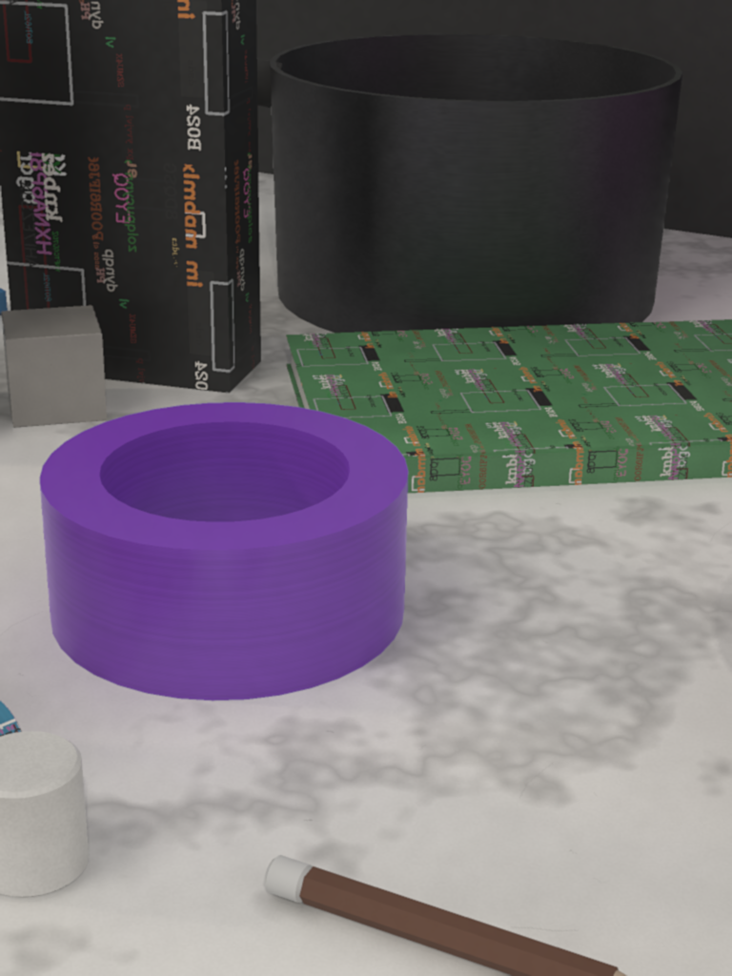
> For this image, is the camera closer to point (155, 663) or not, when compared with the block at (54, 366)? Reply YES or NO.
YES
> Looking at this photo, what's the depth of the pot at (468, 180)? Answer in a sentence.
It's about 0.685 meters away.
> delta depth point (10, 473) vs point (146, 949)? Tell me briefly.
Something like 0.238 meters.
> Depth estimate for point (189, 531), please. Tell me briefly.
Looks like 0.435 meters.
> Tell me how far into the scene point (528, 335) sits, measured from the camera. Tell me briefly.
About 0.698 meters from the camera.
